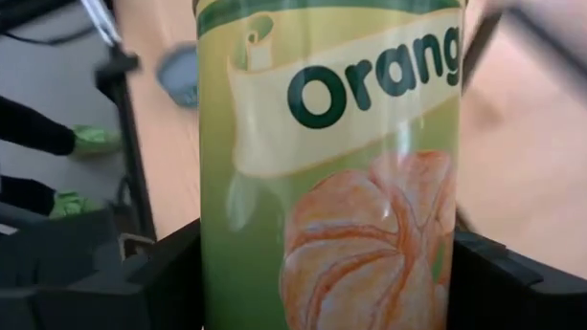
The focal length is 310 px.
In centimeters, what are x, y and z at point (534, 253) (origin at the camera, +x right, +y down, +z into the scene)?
(15.5, 5.7, 19.9)

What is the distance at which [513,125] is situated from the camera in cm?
23.7

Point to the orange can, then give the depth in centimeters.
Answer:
(330,166), 6.0 centimeters

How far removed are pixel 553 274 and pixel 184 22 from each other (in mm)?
444

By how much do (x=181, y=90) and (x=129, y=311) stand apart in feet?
0.985

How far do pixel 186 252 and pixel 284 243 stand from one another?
2.7 cm

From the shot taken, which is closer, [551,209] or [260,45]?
[260,45]

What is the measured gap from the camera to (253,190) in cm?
6.3

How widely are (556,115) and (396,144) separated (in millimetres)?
250

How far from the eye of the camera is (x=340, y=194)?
0.198ft

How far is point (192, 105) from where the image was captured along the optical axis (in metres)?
0.337

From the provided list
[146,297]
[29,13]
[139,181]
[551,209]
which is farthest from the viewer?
[29,13]

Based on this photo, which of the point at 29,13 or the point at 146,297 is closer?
the point at 146,297

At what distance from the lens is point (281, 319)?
6.4 cm

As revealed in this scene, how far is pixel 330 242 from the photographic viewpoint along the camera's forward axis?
0.200 ft

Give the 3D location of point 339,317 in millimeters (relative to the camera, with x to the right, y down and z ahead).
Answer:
(9, 31, 62)

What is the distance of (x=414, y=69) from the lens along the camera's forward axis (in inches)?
2.42

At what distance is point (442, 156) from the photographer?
0.217ft
